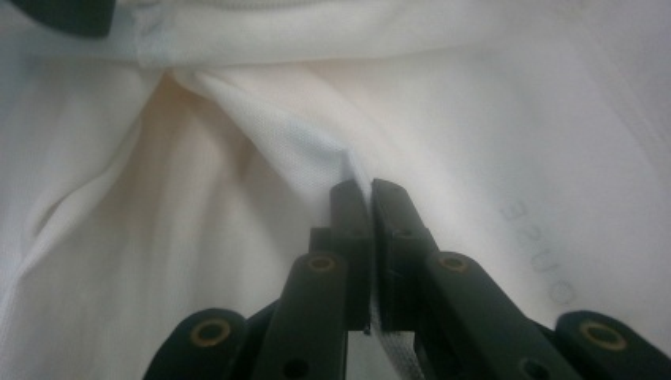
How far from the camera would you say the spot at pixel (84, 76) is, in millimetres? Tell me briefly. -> The spot at pixel (84, 76) lies at roughly 163 mm from the camera.
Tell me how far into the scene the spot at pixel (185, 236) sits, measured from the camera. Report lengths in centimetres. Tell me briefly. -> The spot at pixel (185, 236) appears at a camera distance of 16.4 cm.
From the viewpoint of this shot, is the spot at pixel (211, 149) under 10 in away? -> Yes.
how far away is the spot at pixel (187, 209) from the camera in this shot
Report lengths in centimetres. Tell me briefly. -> The camera is separated from the spot at pixel (187, 209) by 16.7 cm.
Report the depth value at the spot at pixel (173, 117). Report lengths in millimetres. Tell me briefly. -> Looking through the camera, the spot at pixel (173, 117) is about 171 mm away.
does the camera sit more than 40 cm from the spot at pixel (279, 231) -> No.
